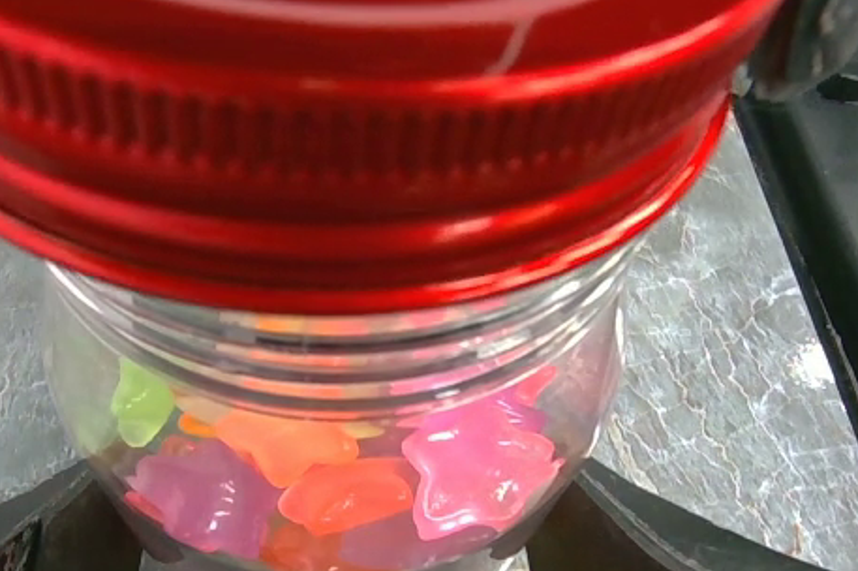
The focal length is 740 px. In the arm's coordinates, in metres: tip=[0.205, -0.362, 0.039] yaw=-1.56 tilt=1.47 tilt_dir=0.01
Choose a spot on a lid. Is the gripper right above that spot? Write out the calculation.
Lid: at (261, 106)
Going straight down, the gripper lands at: (341, 503)
Error right in the image ≈ -0.001 m
Error up in the image ≈ -0.029 m (as if seen from straight overhead; perspective puts the point's pixel above the landing spot)
Image right, in the arm's axes = (cos(yaw), sin(yaw)) = (cos(-1.56), sin(-1.56)) = (0.011, -1.000)
Image up, in the arm's axes = (-sin(yaw), cos(yaw)) = (1.000, 0.011)
Move = error right × image right + error up × image up = -0.001 × (0.011, -1.000) + (-0.029) × (1.000, 0.011) = (-0.029, 0.001) m
New position = tip + move = (0.205, -0.362) + (-0.029, 0.001) = (0.176, -0.361) m
Length of the move = √((-0.029)² + 0.001²) = 0.029 m
Lined up (within 0.02 m)? 0.029 ≥ 0.02, so no
